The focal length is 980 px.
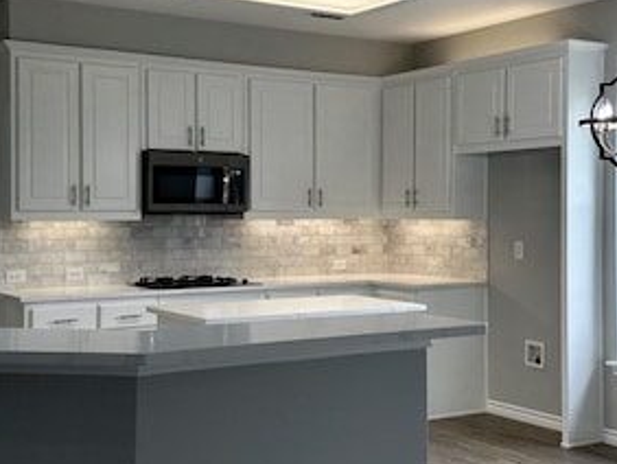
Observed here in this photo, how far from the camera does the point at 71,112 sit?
5.82 metres

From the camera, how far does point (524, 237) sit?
6.45 m

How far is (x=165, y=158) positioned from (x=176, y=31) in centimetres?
87

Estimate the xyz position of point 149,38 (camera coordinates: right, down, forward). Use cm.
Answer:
(-101, -124, 623)

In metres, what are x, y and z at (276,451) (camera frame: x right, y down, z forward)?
(-0.08, 0.59, 2.68)

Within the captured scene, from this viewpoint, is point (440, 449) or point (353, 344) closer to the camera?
point (353, 344)

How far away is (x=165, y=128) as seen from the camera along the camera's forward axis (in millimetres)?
6156

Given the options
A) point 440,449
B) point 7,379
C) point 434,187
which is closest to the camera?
point 7,379

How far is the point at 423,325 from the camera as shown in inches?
111

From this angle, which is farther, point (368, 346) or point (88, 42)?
point (88, 42)

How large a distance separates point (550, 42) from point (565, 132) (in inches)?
26.0

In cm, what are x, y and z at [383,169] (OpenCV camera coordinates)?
(55, -46, 714)

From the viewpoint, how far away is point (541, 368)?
6366mm

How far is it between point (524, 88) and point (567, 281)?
121 cm

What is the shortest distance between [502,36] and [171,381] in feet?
15.4

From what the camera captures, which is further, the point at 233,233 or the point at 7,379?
the point at 233,233

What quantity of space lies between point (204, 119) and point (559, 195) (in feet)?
7.61

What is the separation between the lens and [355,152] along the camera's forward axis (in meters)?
7.03

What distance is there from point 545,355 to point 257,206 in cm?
212

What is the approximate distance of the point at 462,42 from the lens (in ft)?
22.6

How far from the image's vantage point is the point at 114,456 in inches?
96.8

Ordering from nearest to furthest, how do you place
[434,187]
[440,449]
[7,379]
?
[7,379]
[440,449]
[434,187]

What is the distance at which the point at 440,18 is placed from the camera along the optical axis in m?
6.43
